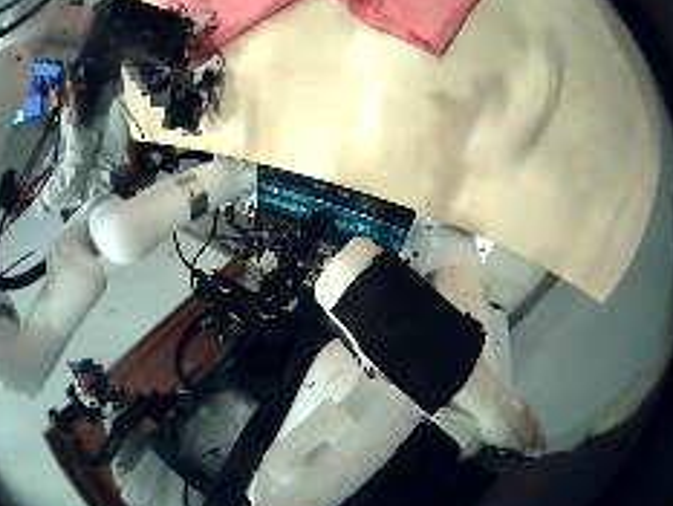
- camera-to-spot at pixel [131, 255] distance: 23.3 cm
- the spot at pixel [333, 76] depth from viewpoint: 23.5 cm
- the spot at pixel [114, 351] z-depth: 90.5 cm
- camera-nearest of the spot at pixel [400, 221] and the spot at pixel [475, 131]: the spot at pixel [475, 131]
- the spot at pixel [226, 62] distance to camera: 24.9 cm
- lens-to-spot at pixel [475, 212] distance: 27.9 cm
